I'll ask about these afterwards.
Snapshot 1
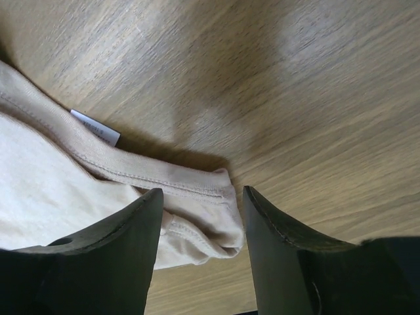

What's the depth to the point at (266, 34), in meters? 0.116
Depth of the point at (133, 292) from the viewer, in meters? 0.091
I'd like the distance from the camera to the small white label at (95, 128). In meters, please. 0.153
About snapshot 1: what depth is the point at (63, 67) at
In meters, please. 0.132
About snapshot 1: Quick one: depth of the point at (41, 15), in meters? 0.117
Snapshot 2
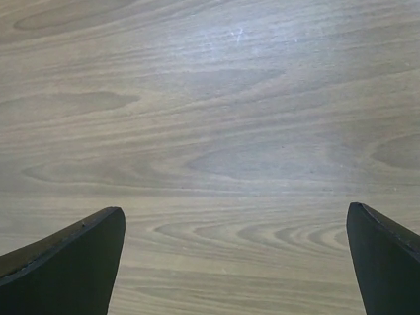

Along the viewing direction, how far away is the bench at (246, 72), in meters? 0.296
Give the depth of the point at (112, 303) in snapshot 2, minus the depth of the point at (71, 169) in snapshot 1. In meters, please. 0.292
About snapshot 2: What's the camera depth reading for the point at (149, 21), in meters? 0.322
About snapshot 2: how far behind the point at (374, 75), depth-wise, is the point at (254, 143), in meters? 0.057
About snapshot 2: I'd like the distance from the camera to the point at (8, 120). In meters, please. 0.439
